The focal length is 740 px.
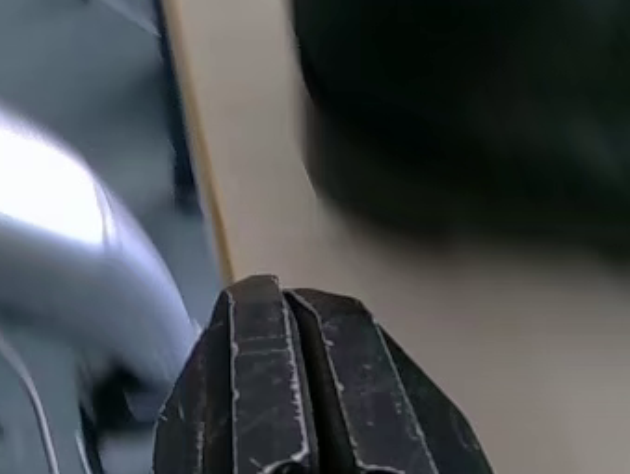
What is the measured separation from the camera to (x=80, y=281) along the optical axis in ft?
1.39

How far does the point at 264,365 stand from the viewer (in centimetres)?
6.9

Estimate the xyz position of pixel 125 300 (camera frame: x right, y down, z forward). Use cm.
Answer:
(-12.1, 4.0, 46.1)

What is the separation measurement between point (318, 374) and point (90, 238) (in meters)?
0.37

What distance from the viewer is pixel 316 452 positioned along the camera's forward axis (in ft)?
0.20

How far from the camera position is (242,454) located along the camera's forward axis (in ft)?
0.20

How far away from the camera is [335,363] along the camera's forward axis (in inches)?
2.74

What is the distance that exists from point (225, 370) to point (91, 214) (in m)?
0.37

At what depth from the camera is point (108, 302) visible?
448 mm

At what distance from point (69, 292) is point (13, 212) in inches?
2.67

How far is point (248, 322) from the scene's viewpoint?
0.08 metres

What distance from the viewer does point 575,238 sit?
14.4cm

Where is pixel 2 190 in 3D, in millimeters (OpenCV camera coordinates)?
(-161, -25, 368)

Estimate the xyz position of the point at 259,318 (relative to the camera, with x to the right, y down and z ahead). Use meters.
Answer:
(-0.006, 0.008, 0.076)

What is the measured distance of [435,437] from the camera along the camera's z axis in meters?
0.06
